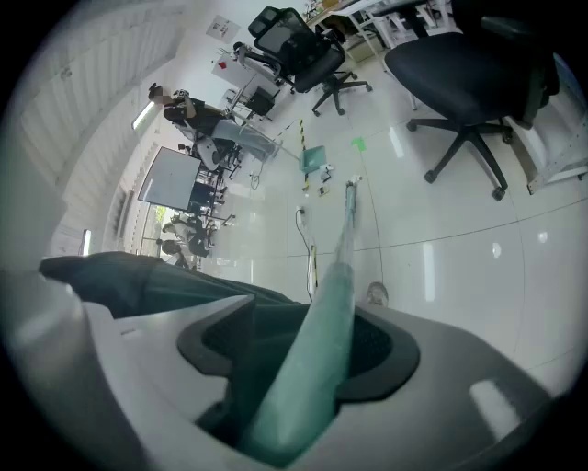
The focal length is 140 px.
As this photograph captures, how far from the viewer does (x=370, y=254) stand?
77.0 cm

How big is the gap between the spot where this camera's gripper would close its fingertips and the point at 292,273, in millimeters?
1145

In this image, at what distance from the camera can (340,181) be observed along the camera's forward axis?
99.6cm

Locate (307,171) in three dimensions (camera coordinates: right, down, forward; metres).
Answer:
(0.103, -0.566, 1.231)

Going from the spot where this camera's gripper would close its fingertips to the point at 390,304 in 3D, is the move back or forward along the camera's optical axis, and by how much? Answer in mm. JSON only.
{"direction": "forward", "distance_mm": 528}

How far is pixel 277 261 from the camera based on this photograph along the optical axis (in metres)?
1.389

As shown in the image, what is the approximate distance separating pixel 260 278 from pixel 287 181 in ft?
3.791

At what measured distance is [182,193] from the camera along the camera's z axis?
2120 millimetres

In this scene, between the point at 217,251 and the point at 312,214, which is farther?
the point at 217,251

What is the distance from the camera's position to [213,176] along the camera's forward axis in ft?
11.676

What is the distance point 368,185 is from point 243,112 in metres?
4.640

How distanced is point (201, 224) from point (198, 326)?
436.1 centimetres

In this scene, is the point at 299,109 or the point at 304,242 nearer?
the point at 304,242

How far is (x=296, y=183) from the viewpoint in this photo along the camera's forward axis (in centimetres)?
136.2

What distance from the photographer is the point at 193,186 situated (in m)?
2.285

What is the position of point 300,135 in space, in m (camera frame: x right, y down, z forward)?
(0.055, -1.151, 1.461)

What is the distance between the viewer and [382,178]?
0.768m

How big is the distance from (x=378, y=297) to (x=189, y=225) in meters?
4.050

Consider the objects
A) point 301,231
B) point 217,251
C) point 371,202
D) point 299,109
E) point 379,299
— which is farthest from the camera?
point 217,251

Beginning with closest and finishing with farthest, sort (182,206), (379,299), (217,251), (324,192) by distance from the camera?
(379,299), (324,192), (182,206), (217,251)

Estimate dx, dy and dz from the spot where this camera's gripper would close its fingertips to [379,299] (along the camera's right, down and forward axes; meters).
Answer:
(0.465, 0.316, 0.543)

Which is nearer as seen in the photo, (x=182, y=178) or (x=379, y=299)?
(x=379, y=299)

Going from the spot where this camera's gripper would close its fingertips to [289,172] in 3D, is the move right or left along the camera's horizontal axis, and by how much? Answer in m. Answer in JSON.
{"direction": "left", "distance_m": 0.065}

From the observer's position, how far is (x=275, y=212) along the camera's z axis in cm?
154.7

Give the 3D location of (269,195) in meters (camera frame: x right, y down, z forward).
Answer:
(-0.336, -0.463, 1.700)

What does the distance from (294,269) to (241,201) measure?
1.812 metres

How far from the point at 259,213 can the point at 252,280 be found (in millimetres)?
878
